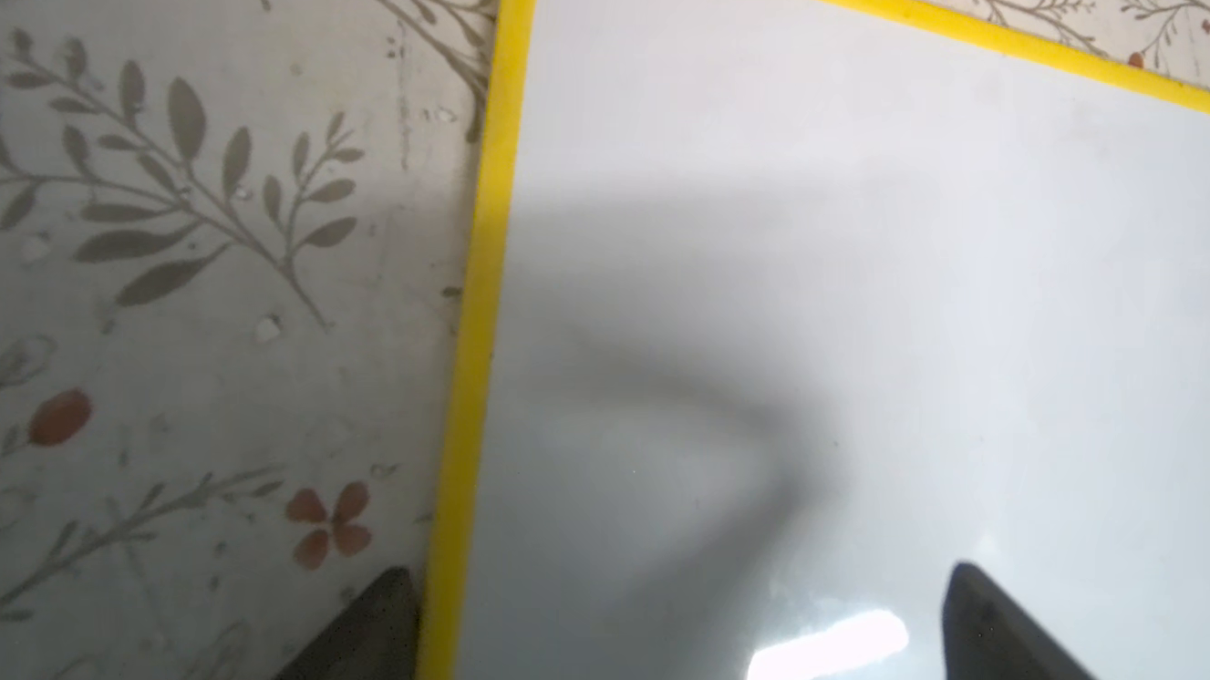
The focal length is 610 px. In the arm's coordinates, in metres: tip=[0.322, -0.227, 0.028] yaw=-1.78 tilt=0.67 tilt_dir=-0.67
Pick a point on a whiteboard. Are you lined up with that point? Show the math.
Whiteboard: pixel (911, 293)
Where the gripper would land if lowered straight down: (648, 562)
Offset right in the image: about 0.055 m
Offset up in the image: about 0.045 m
Image right, in the arm's axes = (cos(yaw), sin(yaw)) = (cos(-1.78), sin(-1.78)) = (-0.208, -0.978)
Image up, in the arm's axes = (-sin(yaw), cos(yaw)) = (0.978, -0.208)
Move = offset right * image right + offset up * image up = 0.055 * (-0.208, -0.978) + 0.045 * (0.978, -0.208) = (0.033, -0.063) m
New position = tip + move = (0.322, -0.227) + (0.033, -0.063) = (0.355, -0.290) m
Length of the move = sqrt(0.033^2 + (-0.063)^2) = 0.071 m
Lined up (within 0.02 m)? 0.071 >= 0.02, so no
